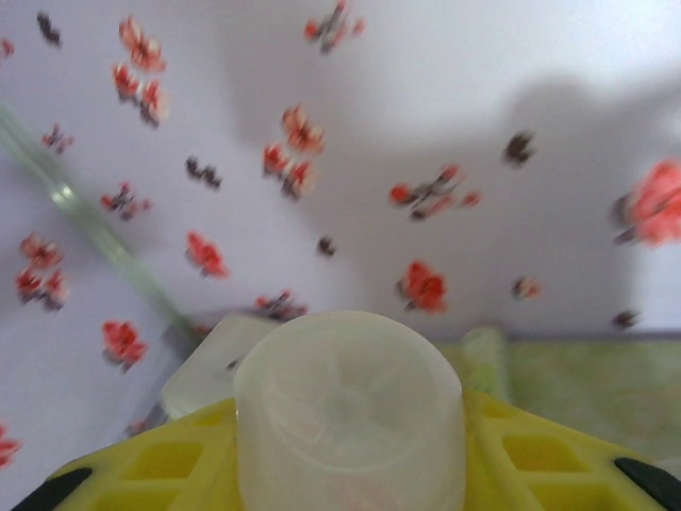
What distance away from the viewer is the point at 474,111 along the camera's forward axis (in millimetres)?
480

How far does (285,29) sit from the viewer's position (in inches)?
19.10

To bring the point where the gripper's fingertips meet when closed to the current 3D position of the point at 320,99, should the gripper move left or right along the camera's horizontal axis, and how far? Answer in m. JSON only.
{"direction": "left", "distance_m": 0.031}

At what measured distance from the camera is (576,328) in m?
0.64

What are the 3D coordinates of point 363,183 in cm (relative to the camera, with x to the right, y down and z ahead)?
(2.8, -10.3, 59.1)

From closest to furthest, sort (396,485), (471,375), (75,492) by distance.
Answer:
(75,492), (396,485), (471,375)

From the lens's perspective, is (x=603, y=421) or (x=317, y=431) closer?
(x=317, y=431)

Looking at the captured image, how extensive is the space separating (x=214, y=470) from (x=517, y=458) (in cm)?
5.0

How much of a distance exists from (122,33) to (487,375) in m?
0.69

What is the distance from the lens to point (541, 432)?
7.1cm

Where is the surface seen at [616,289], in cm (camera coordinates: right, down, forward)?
(38.2, 4.6, 57.4)

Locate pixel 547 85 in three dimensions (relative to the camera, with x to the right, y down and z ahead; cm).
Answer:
(21.8, -18.2, 43.9)

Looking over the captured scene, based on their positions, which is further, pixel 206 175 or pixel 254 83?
pixel 206 175

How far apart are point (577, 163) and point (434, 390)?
1.585ft

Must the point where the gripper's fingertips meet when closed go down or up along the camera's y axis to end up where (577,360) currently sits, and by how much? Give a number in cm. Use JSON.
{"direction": "down", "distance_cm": 11.8}

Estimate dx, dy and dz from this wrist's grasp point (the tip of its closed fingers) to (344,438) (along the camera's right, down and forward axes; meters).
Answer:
(-0.002, 0.003, -0.004)

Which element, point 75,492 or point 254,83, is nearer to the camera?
point 75,492

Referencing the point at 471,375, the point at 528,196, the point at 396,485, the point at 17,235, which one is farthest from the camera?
the point at 17,235

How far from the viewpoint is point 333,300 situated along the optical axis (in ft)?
2.55

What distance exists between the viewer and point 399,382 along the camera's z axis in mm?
97

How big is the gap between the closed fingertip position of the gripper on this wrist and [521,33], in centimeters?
45.4

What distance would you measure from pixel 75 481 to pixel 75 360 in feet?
2.90

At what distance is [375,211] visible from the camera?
0.61 metres

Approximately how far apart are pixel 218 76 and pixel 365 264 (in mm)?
355

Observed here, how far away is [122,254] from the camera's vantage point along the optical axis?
871 millimetres

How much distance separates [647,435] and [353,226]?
0.47 metres

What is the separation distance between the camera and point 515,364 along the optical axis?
643 mm
